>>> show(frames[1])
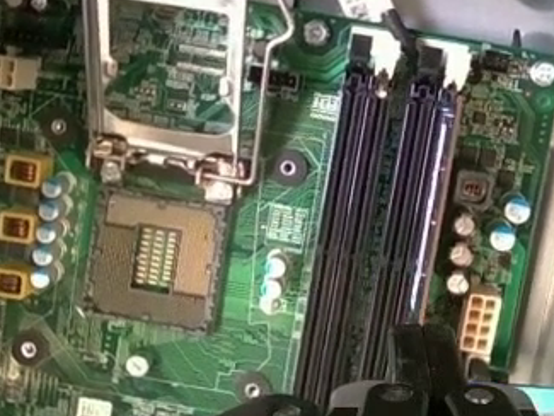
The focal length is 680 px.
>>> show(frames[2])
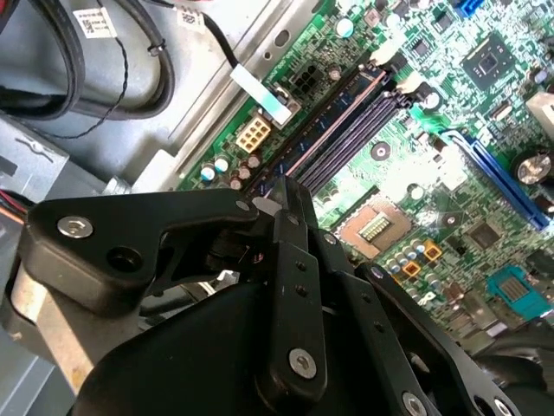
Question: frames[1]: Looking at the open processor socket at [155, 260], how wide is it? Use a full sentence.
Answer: The physical width of the open processor socket at [155, 260] comes out to 4.2 cm.

